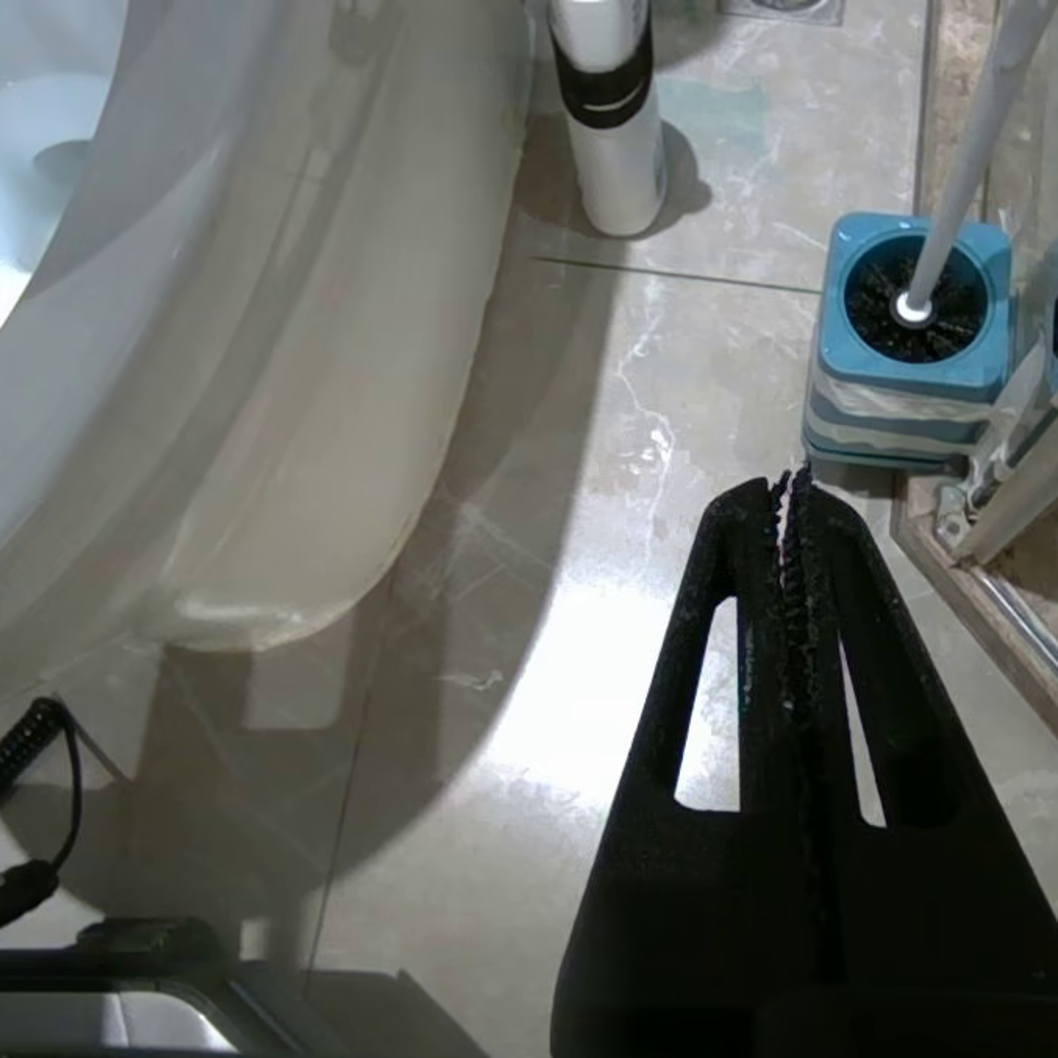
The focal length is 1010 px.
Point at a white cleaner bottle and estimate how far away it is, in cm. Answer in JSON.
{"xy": [607, 138], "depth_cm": 61.3}
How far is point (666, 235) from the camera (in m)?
0.717
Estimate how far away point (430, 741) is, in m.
0.651
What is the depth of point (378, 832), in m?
0.640
